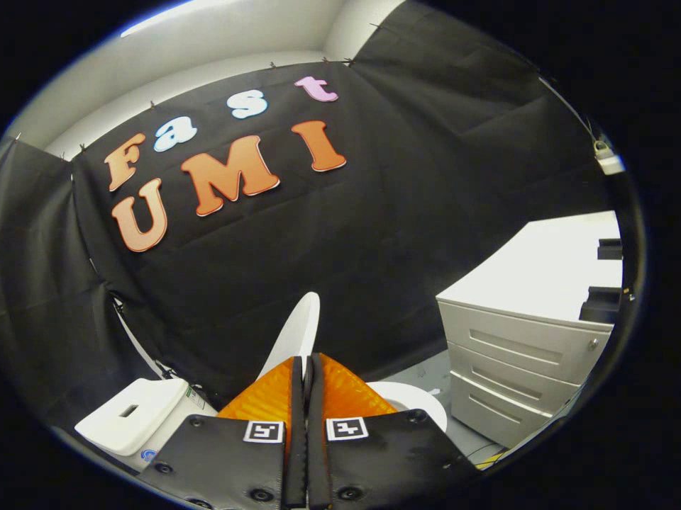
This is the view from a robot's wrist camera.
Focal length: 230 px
From where the camera stands, is point (482, 253) or point (475, 164) closer? point (475, 164)
Tell me how far it is between the grey floor at (426, 372) and point (482, 253). 82.7 cm
Which is further off, point (465, 219) or point (250, 128)? point (465, 219)
Can you estimate how far point (475, 164) is from point (478, 256)? 58.9 cm
